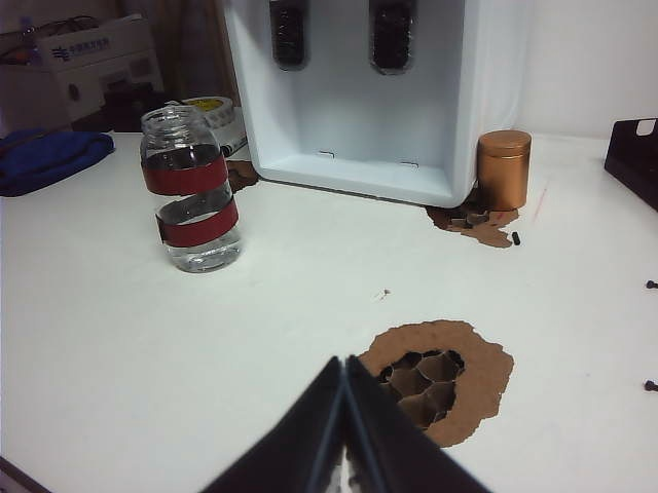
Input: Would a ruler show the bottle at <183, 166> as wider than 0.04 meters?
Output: Yep
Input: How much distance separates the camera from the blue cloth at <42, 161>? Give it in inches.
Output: 24.5 inches
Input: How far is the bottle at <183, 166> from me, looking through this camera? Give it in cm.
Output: 34.9 centimeters
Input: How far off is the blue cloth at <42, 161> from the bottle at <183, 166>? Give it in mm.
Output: 390 millimeters
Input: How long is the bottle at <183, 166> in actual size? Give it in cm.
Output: 13.5 centimeters
